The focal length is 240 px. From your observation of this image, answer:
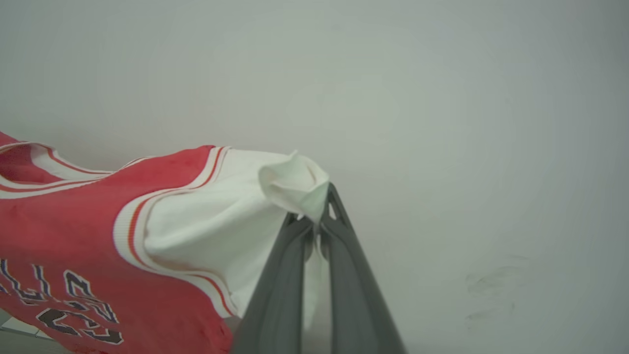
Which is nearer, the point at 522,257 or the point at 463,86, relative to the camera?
the point at 463,86

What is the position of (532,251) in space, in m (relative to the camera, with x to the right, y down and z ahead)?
(0.351, 0.124, 0.368)

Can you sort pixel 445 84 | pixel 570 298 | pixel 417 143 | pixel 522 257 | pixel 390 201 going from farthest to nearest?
1. pixel 570 298
2. pixel 522 257
3. pixel 390 201
4. pixel 417 143
5. pixel 445 84

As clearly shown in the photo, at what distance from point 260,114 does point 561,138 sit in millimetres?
384

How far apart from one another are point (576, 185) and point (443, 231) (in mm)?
196

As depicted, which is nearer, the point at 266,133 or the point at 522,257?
the point at 266,133

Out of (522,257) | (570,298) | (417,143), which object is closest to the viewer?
(417,143)

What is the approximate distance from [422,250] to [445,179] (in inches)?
4.82

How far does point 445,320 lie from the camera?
0.438 m

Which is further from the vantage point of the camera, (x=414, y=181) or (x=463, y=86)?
(x=414, y=181)

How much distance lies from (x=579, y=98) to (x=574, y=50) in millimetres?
60

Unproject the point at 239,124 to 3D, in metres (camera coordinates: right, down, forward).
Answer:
(-0.090, -0.060, 0.292)

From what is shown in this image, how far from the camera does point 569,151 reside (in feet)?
0.984

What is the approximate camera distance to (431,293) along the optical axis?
0.407m

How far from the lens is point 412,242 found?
1.187 ft

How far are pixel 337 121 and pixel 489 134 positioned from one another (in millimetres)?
190

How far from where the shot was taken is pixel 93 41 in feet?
0.840

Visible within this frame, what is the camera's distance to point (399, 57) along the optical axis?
260 mm

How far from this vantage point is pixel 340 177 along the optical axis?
32.0 centimetres

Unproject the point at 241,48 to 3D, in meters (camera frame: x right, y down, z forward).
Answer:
(-0.078, -0.136, 0.259)

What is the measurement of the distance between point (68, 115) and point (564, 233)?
72.7 cm

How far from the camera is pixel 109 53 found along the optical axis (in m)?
0.260

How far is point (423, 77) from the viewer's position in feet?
0.879
